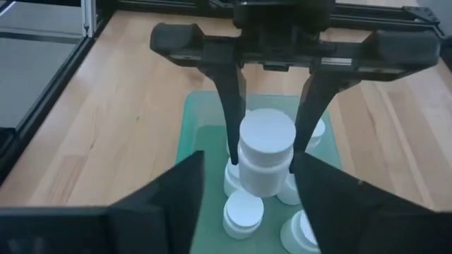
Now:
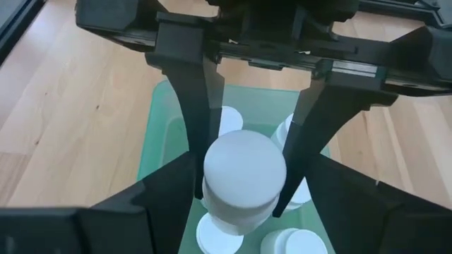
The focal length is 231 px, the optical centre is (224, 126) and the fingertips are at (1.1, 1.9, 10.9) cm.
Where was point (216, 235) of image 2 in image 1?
[243, 201]
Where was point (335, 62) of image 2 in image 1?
[322, 58]
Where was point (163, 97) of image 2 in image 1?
[193, 105]
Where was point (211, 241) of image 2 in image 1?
[238, 209]
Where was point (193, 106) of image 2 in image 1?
[229, 95]
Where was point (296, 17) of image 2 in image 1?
[293, 31]
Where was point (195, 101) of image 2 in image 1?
[230, 91]
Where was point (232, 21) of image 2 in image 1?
[252, 37]
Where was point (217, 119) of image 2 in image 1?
[244, 107]
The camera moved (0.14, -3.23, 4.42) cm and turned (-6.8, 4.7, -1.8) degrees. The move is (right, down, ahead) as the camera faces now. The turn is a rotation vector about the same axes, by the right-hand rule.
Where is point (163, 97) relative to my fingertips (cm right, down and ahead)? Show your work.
Same point in image 1: (193, 105)
Lens distortion: small
With the camera's turn undone = (193, 105) rotated by (6.8, -4.7, 1.8) degrees = (174, 75)
Disparity in y = 75 - 97 = -22 px
Pixels from centre = 75 - 126 = -51 px
Depth = (focal length × move down - pixels from centre × move ahead) / disparity = (231 × (-3.23) - (-51) × 4.42) / (-22) = (-746.13 - (-225.42)) / (-22) = -520.71 / (-22) = 23.7 cm
Right of the camera = (x - centre x) × depth / focal length = (163 - 224) × 23.7 / 231 = -6.3 cm
Down from the camera = (y - centre y) × depth / focal length = (97 - 126) × 23.7 / 231 = -3.0 cm
From the fingertips = (right, down, depth) - fingertips = (-6.3, -3.0, 23.7) - (1.1, 1.9, 10.9) = (-7.4, -4.9, 12.8) cm
Between the fingers? no
